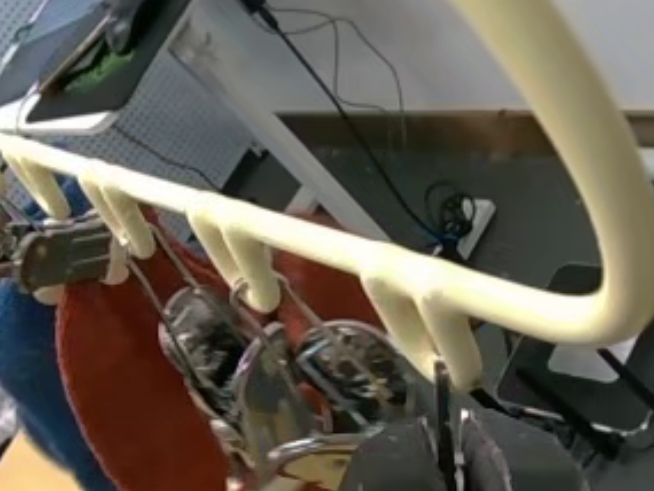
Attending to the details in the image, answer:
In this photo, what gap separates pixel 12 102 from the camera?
1346 millimetres

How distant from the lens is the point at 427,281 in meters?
0.101

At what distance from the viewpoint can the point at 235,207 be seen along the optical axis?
12.6cm

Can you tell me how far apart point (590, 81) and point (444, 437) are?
0.040 meters

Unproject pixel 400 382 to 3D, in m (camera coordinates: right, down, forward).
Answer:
(0.010, 0.019, 0.121)

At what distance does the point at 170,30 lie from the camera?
110.3cm

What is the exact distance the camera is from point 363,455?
0.084 meters

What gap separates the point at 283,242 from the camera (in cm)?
11.8

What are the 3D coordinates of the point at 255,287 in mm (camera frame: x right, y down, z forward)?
(-10, 6, 132)

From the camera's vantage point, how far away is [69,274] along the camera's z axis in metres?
0.183

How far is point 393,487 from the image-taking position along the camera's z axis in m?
0.075

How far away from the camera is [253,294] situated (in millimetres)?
133

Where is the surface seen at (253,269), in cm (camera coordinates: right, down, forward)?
(-1.0, 0.4, 12.9)
